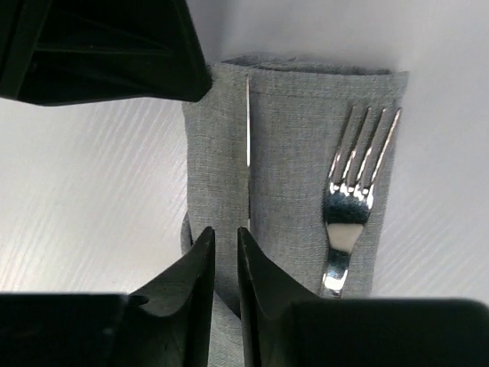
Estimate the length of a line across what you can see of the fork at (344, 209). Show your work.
Real size ~ 8.7 cm
Endpoints: (321, 284), (373, 117)
Size in pixels = sqrt((373 - 321)**2 + (284 - 117)**2) = 175 px
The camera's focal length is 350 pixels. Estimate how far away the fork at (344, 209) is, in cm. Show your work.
Depth = focal length * real size / size in pixels = 350 * 8.7 / 175 = 17.4 cm
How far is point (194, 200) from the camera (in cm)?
17.5
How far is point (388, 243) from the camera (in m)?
0.186
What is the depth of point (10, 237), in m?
0.212
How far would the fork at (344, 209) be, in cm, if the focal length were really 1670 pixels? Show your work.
Depth = focal length * real size / size in pixels = 1670 * 8.7 / 175 = 83.0 cm
